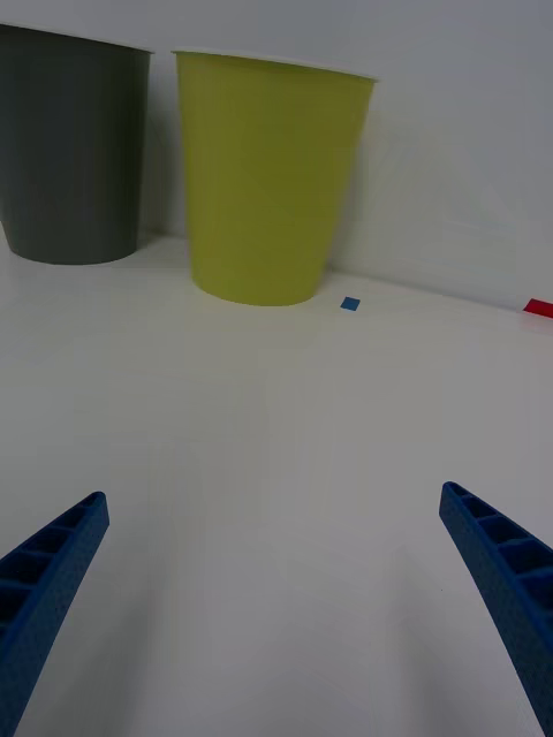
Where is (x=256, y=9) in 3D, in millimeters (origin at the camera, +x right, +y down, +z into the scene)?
(-21, -410, 509)

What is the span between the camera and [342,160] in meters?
0.448

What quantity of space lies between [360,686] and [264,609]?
0.168 feet

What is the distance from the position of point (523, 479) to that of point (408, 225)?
1.244 feet

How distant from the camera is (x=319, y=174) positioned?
17.15 inches

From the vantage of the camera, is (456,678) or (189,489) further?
(189,489)

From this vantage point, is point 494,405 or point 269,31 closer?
point 494,405

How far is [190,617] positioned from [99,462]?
115 millimetres

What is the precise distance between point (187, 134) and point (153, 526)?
0.374m

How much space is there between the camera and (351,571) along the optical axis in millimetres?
235

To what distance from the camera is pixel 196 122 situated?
0.422 m

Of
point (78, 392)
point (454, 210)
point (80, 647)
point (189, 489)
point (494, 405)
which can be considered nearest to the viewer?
point (80, 647)

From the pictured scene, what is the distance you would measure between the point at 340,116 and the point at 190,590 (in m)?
0.401

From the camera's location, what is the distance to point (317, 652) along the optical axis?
7.80 inches

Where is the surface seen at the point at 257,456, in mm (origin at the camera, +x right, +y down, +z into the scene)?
(-11, 57, 299)

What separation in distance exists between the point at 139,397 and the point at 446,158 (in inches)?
17.84

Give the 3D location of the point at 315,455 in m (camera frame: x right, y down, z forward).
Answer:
(0.027, 0.058, 0.307)

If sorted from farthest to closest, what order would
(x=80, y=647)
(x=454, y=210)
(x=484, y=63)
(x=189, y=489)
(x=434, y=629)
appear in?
(x=454, y=210), (x=484, y=63), (x=189, y=489), (x=434, y=629), (x=80, y=647)

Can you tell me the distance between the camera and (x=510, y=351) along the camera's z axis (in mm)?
488

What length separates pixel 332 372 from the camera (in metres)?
0.402

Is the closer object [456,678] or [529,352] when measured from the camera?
[456,678]

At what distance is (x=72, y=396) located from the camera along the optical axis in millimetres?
327

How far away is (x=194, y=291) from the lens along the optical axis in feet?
1.692
